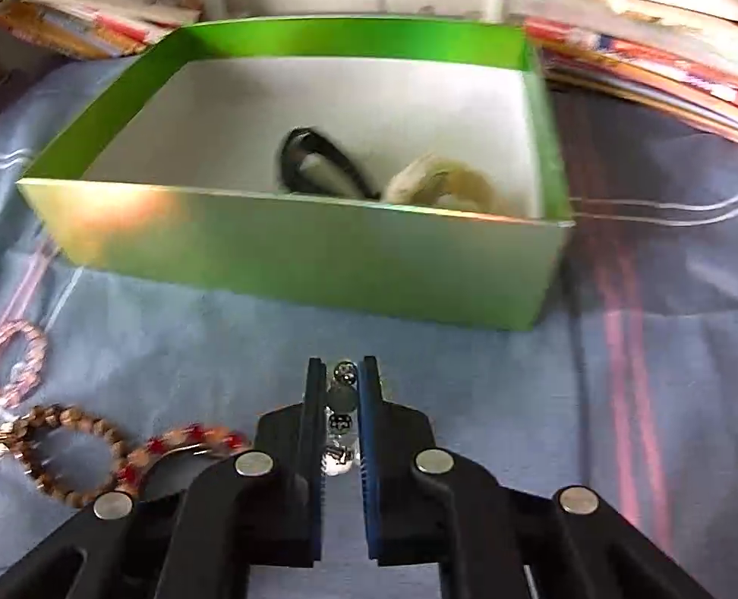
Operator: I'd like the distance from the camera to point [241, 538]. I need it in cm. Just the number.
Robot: 6.4
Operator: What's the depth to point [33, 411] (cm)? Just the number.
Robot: 18.8
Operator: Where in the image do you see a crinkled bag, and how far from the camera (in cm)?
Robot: crinkled bag not visible
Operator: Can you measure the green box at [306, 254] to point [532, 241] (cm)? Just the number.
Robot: 9.4
